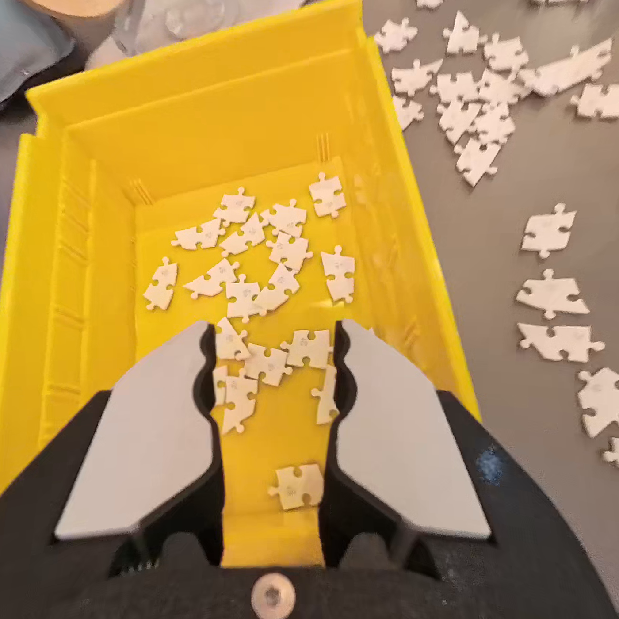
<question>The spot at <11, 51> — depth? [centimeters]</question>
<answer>37.4</answer>
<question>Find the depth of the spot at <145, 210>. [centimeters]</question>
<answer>31.2</answer>
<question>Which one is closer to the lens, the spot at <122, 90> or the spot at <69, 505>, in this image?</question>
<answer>spot at <69, 505></answer>
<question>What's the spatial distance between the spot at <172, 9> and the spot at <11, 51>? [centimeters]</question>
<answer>17.1</answer>
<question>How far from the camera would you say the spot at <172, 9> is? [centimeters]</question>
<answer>39.6</answer>
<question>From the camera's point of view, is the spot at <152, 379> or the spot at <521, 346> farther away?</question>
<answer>spot at <521, 346></answer>
